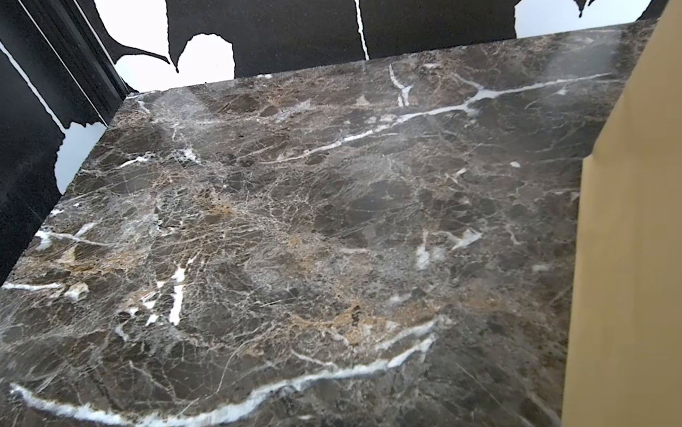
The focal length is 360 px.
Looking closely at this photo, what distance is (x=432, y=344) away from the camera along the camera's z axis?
0.559 ft

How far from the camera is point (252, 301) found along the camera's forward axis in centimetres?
20.6

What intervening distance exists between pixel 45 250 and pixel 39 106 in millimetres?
176

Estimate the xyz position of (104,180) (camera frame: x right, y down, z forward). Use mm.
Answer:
(-198, -24, 312)

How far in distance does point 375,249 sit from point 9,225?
0.322m

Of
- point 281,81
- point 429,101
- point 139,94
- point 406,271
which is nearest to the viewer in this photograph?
point 406,271

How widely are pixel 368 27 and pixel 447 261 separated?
28.0 cm

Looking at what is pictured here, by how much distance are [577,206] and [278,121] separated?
241 millimetres

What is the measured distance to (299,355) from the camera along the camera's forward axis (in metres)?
0.179

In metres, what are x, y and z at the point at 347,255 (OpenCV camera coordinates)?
(0.004, 0.024, 0.216)

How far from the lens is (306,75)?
1.244 ft

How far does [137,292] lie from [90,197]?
0.122 m

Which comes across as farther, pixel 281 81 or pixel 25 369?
pixel 281 81

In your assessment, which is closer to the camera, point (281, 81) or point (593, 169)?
point (593, 169)

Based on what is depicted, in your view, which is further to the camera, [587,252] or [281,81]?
[281,81]

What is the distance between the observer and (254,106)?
355mm

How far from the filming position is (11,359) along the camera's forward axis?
207 mm

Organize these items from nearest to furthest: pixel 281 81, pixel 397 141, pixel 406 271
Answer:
pixel 406 271 → pixel 397 141 → pixel 281 81

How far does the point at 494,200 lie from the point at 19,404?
11.37 inches

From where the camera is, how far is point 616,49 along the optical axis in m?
0.319

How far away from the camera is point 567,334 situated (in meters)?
0.162

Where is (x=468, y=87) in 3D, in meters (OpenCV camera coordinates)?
(0.111, -0.101, 0.315)

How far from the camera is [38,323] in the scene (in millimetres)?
222
